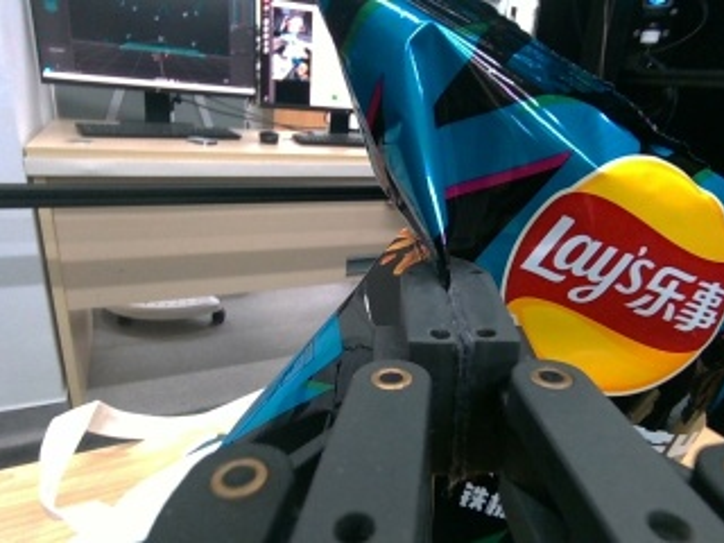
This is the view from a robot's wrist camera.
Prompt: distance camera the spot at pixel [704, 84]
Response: 116.5 centimeters

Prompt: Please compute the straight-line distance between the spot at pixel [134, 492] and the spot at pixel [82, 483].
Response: 13.1 centimeters

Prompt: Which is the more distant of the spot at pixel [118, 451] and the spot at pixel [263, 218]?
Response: the spot at pixel [263, 218]

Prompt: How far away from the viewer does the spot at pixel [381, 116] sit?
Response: 10.6 centimeters

